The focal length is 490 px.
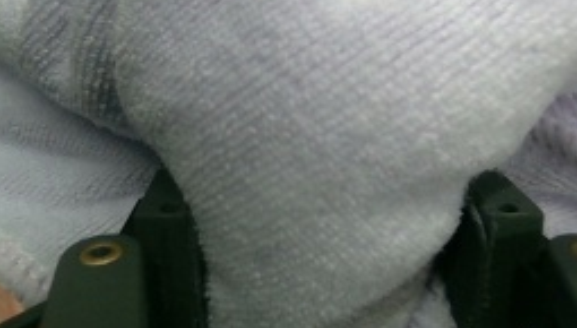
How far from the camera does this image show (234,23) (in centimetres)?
6.5

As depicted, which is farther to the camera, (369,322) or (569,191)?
(569,191)

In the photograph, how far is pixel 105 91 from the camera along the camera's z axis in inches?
3.20

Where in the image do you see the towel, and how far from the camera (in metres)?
[324,148], 0.066 metres

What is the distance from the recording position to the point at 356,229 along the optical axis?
0.071 meters

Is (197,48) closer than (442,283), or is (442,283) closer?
(197,48)

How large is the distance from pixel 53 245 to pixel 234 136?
4.5 centimetres

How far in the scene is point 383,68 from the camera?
0.063 metres

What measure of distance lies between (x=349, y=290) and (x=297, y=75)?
0.033 meters

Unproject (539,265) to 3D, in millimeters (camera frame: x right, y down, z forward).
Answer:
(37, 15, 75)

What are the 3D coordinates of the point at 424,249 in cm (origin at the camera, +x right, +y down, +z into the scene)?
(2.0, 1.3, 7.5)

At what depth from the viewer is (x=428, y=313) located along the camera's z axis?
0.087m

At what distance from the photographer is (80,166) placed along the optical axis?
0.309 ft

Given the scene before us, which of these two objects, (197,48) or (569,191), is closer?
(197,48)

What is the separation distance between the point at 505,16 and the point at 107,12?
5.8 cm

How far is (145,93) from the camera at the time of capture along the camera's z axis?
0.073m

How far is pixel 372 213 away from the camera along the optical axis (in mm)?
71

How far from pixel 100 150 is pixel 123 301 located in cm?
4.0
